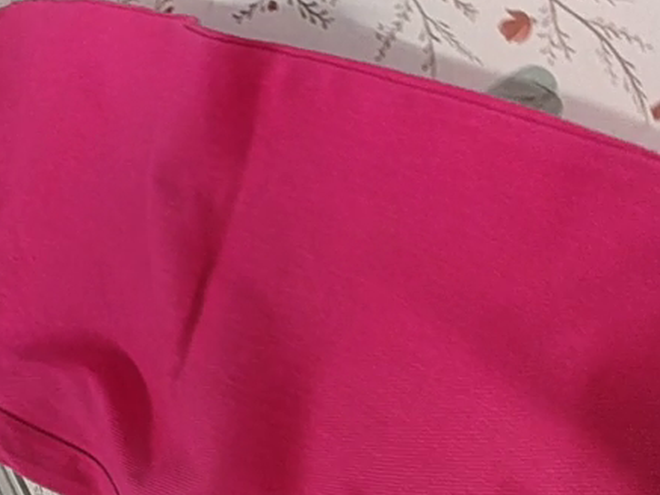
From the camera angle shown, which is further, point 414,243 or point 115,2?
point 115,2

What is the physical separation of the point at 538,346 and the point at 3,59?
0.412 m

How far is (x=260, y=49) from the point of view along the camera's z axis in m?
0.186

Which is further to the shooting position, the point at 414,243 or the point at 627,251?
the point at 414,243

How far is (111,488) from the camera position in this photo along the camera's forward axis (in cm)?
22.6

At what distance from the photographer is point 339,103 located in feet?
0.557

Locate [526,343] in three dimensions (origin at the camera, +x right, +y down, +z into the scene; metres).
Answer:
(0.054, 0.025, 0.132)

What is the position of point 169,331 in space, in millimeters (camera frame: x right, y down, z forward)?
(-67, 35, 206)

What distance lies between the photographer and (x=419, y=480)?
145 mm

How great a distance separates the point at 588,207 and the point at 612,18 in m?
0.059

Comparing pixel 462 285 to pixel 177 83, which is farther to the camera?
pixel 177 83

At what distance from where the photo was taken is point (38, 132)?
0.933 ft

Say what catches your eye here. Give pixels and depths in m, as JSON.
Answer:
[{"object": "cloth", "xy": [367, 249], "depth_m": 0.162}]

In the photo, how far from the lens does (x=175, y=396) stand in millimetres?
201

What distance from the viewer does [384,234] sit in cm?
15.9

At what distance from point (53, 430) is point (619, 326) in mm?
282

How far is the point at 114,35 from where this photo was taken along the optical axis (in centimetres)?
24.4

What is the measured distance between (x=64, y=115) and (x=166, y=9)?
0.089m
